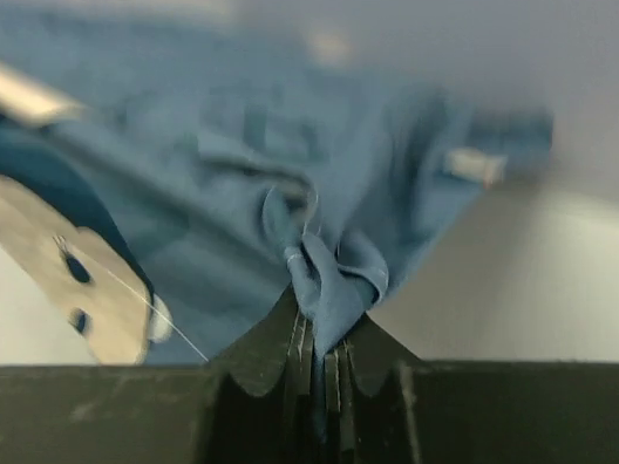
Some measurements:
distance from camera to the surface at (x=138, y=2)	78.7 cm
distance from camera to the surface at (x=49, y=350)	64.9 cm
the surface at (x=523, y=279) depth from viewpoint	58.7 cm
